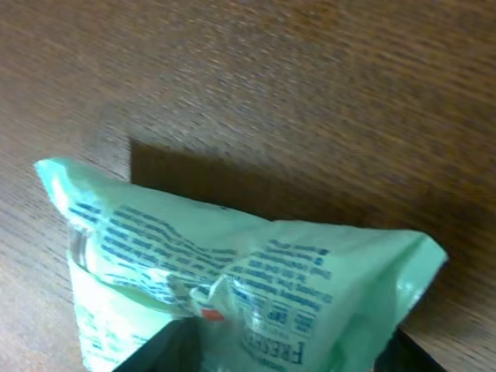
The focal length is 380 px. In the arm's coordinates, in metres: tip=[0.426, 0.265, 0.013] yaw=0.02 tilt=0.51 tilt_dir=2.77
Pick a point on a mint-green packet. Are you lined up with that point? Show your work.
Mint-green packet: at (303, 289)
Spot straight below the gripper: (275, 343)
Gap right in the picture: about 0.011 m
Gap up in the picture: about 0.021 m
Picture right, in the arm's axes = (cos(yaw), sin(yaw)) = (cos(0.02), sin(0.02)) = (1.000, 0.020)
Picture up, in the arm's axes = (-sin(yaw), cos(yaw)) = (-0.020, 1.000)
Move = gap right * picture right + gap up * picture up = 0.011 * (1.000, 0.020) + 0.021 * (-0.020, 1.000) = (0.011, 0.021) m
New position = tip + move = (0.426, 0.265) + (0.011, 0.021) = (0.437, 0.286) m
Distance to move = sqrt(0.011^2 + 0.021^2) = 0.024 m
Lined up (within 0.02 m)? 0.024 >= 0.02, so no
